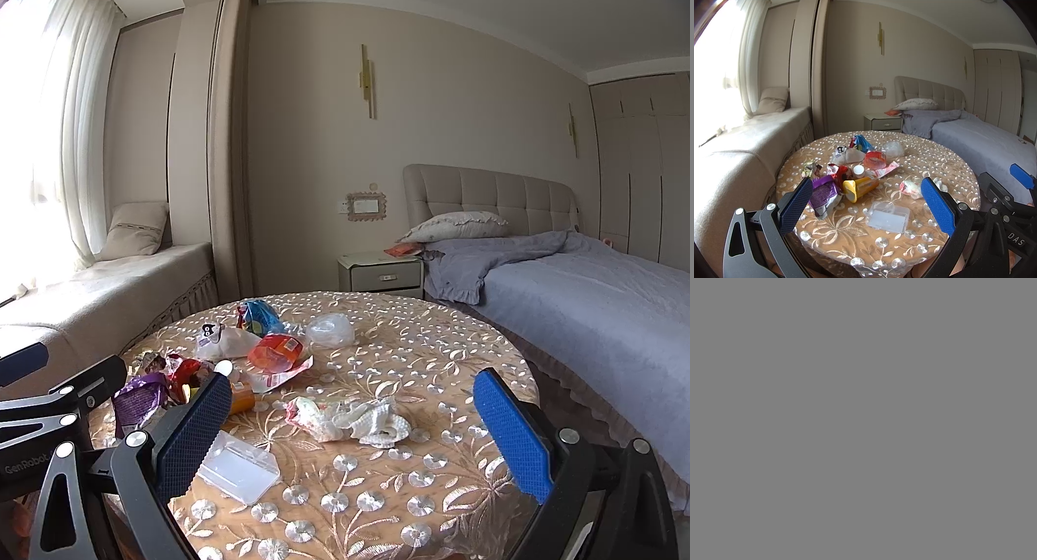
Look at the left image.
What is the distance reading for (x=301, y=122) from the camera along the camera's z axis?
5.902 ft

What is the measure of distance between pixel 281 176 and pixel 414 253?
0.995 meters

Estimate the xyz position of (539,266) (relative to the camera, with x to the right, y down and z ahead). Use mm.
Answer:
(931, -75, 1224)

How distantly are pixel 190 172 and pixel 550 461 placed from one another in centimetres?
171.0

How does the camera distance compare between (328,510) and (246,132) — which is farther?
(246,132)

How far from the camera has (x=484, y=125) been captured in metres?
2.040

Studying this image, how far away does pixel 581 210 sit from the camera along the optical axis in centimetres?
243.2

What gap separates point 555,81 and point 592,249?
1.926m

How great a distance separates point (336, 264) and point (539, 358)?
4.778 feet

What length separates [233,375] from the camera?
38.1 cm

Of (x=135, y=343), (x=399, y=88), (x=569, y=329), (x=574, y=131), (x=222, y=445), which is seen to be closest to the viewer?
(x=222, y=445)

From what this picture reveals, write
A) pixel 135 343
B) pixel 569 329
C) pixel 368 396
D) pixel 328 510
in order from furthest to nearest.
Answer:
pixel 569 329 → pixel 135 343 → pixel 368 396 → pixel 328 510

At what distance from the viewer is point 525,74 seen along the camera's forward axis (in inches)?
78.44

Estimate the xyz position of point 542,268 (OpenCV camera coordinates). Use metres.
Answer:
(0.917, -0.062, 1.183)

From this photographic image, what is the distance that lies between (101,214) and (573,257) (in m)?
2.838

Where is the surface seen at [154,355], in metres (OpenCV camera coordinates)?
(-0.296, 0.113, 0.387)

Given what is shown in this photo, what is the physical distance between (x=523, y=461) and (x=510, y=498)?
0.711 feet

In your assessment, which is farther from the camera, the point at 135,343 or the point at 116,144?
the point at 116,144

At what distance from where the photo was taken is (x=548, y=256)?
1505 mm

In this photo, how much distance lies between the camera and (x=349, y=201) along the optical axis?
6.553 feet

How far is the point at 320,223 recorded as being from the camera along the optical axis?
6.521ft

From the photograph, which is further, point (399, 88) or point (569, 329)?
point (399, 88)

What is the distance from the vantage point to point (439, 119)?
1.968m
